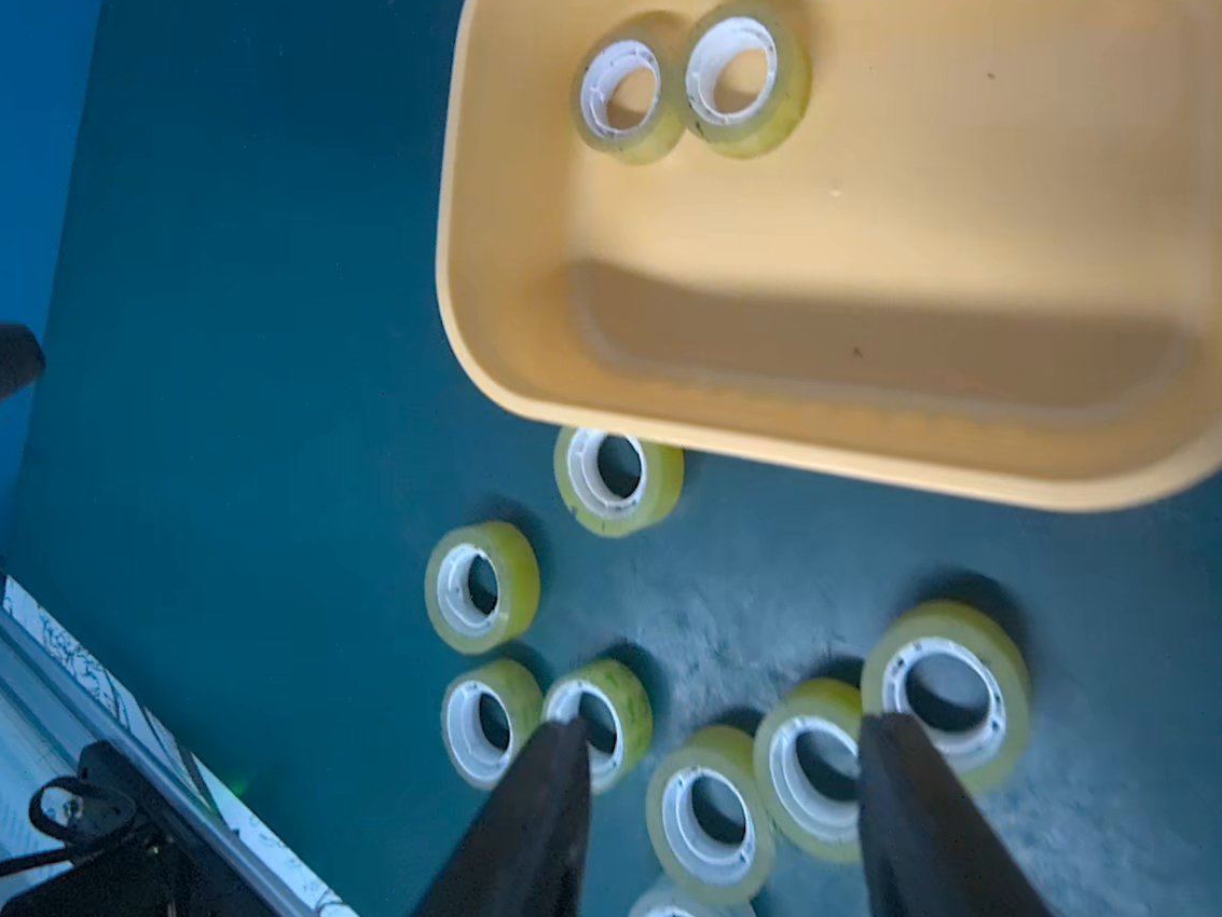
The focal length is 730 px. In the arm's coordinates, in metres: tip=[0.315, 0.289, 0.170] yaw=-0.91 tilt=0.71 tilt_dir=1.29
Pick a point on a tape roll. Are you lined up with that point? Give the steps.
Tape roll: at (939, 628)
Where the gripper would land if lowered straight down: (924, 583)
Gap right in the picture ≈ 0.007 m
Gap up in the picture ≈ -0.009 m
Picture right, in the arm's axes = (cos(yaw), sin(yaw)) = (cos(-0.91), sin(-0.91)) = (0.614, -0.790)
Picture up, in the arm's axes = (-sin(yaw), cos(yaw)) = (0.790, 0.614)
Move = gap right × picture right + gap up × picture up = 0.007 × (0.614, -0.790) + (-0.009) × (0.790, 0.614) = (-0.003, -0.011) m
Goal = tip + move = (0.315, 0.289) + (-0.003, -0.011) = (0.312, 0.278) m
Length of the move = √((-0.003)² + (-0.011)²) = 0.011 m
Lined up (within 0.02 m)? 0.011 < 0.02, so yes
